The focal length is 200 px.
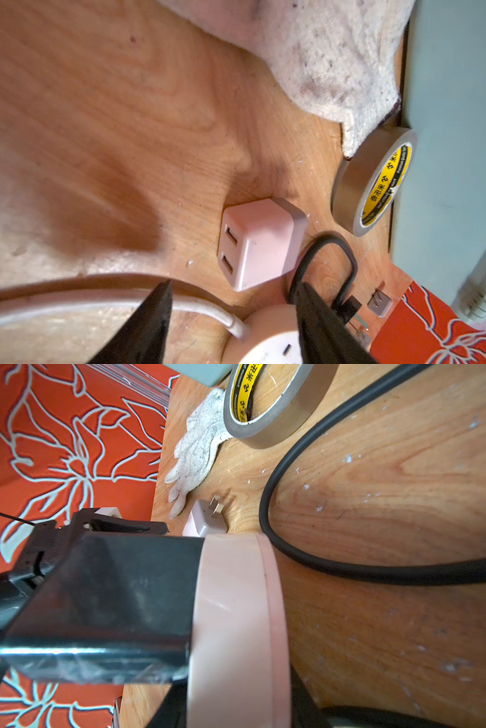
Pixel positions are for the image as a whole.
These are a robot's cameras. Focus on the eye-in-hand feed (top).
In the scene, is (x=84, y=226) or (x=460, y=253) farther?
(x=460, y=253)

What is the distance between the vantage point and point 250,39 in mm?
82

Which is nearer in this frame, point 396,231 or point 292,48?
point 292,48

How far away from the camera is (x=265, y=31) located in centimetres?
8.4

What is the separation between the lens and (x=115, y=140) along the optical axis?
0.074m

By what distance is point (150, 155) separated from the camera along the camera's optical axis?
0.083 metres

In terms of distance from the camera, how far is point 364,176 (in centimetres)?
16.3

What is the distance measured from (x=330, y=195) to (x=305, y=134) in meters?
0.073

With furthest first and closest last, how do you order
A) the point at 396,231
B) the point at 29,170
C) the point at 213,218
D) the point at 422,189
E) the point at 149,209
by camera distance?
the point at 396,231
the point at 422,189
the point at 213,218
the point at 149,209
the point at 29,170

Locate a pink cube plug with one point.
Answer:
[261, 242]

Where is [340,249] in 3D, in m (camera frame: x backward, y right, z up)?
(-0.245, 0.112, -0.073)

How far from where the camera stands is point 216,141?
99 millimetres

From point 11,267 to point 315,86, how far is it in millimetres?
151

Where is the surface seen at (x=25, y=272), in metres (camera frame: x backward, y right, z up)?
(-0.072, -0.081, -0.032)

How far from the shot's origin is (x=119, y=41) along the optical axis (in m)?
0.064

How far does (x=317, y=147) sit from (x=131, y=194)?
0.400ft

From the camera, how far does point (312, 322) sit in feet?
0.269

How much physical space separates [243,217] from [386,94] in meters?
0.141
